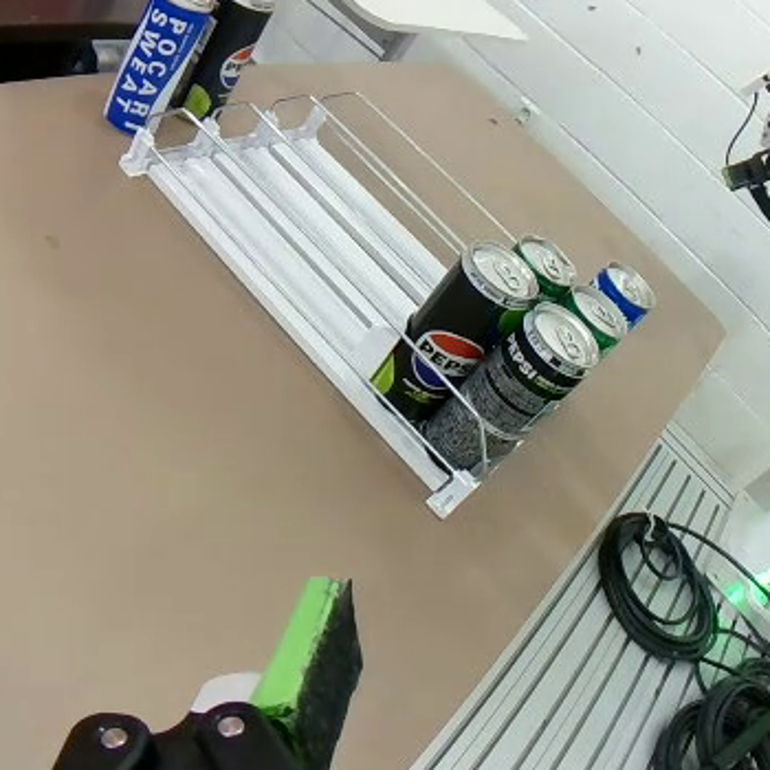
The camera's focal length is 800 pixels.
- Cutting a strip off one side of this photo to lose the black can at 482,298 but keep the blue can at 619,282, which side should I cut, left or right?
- left
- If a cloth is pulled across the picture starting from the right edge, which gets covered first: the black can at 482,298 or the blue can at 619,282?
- the blue can
